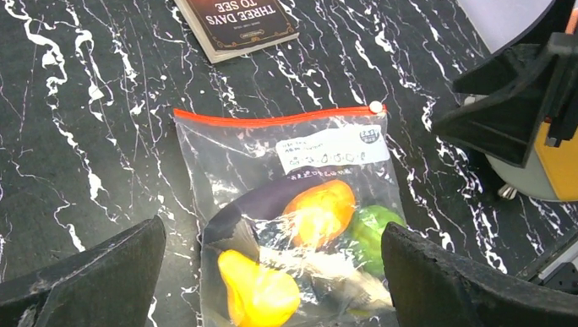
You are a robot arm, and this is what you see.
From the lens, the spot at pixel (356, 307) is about 37.8 cm away.
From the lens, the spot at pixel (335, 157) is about 41.7 cm away.
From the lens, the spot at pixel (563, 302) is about 6.9 cm away.
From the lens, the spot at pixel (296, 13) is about 56.2 cm away.
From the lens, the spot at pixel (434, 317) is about 9.6 cm away.
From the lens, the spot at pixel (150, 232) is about 13.2 cm away.
